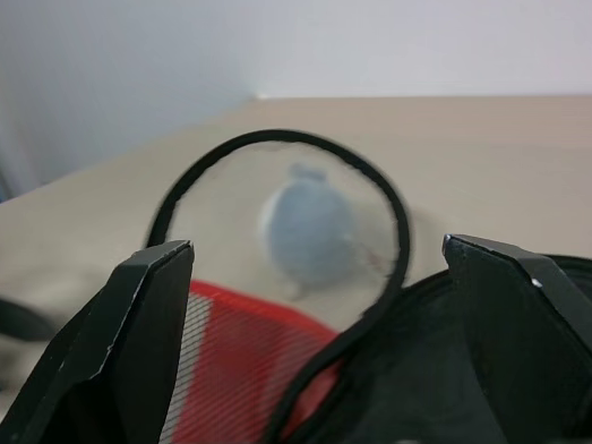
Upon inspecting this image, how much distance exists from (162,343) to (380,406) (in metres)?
0.16

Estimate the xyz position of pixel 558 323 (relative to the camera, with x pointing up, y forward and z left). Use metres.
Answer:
(-0.015, 0.067, -0.038)

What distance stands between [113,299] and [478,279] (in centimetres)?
6.8

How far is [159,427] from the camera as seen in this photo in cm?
7.4

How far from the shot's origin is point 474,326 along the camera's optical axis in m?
0.09

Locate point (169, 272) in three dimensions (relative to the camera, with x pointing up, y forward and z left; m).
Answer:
(-0.009, 0.082, 0.024)

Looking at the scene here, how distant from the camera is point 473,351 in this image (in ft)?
0.30

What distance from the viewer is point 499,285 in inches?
3.22

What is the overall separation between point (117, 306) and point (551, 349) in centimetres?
6.5

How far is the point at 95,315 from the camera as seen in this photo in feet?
0.21

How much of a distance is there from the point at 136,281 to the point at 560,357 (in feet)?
0.21

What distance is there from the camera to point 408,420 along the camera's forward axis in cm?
20.1

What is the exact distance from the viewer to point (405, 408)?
207 mm

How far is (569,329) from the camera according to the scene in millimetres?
66

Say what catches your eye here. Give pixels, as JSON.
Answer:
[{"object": "red panel", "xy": [239, 352]}]
